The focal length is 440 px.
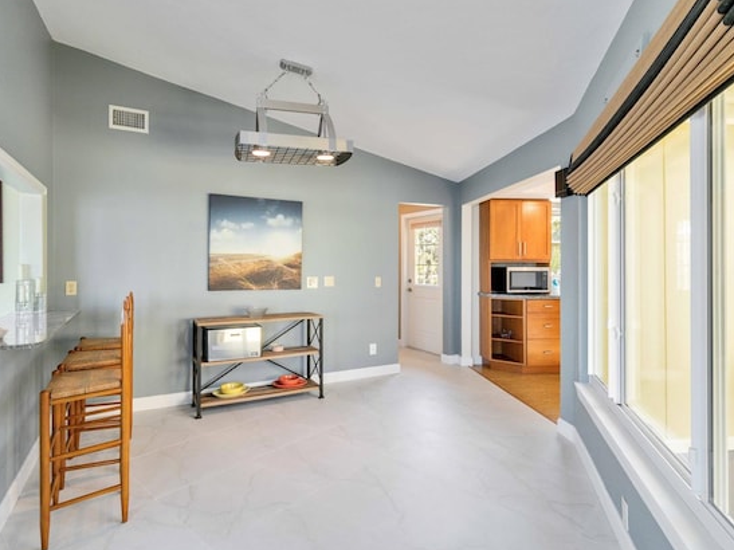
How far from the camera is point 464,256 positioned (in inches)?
221

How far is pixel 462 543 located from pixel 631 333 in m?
1.36

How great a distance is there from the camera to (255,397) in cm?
391

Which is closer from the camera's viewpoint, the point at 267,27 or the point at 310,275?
the point at 267,27

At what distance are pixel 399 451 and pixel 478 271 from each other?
323 centimetres

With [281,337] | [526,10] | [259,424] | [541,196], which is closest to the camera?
[526,10]

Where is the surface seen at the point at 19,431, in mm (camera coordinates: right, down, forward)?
(-1993, 896, 2500)

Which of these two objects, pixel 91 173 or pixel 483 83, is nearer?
pixel 483 83

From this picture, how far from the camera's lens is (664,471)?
165 cm

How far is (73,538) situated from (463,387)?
3.52m

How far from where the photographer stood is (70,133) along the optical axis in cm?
355

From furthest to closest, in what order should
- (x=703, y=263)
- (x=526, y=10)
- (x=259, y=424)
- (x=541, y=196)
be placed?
(x=541, y=196) > (x=259, y=424) > (x=526, y=10) > (x=703, y=263)

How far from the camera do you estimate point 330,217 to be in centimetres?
472

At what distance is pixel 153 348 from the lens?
12.7 feet

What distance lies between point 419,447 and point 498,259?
10.3 feet

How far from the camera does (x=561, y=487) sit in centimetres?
255

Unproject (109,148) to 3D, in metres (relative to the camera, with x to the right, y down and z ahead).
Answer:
(-2.19, -1.08, 3.69)

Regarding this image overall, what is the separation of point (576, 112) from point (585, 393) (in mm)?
1896

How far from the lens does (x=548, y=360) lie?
5.42m

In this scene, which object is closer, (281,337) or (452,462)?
(452,462)

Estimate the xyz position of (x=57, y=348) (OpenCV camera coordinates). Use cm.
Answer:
(-244, 57, 342)

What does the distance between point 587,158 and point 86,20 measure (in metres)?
3.43

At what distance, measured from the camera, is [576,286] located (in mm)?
3128
